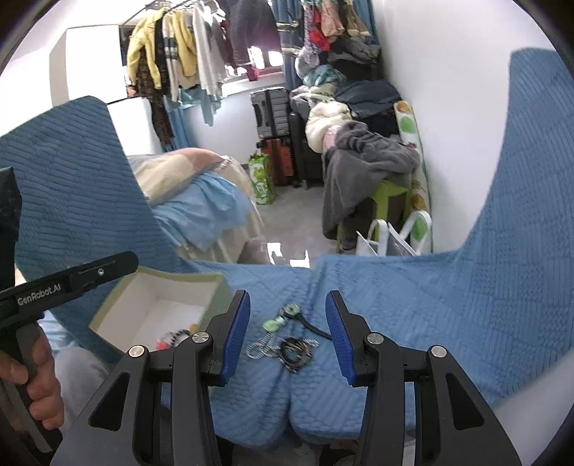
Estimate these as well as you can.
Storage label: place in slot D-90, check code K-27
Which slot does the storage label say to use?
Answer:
The label says to use slot D-90.
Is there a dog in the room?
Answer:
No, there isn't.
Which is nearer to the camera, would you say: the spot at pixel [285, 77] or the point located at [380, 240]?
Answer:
The point located at [380, 240] is closer.
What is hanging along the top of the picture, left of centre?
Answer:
Clothes are hanging there, including a yellow garment.
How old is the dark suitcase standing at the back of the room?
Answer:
The photo can't show how old the suitcase is.
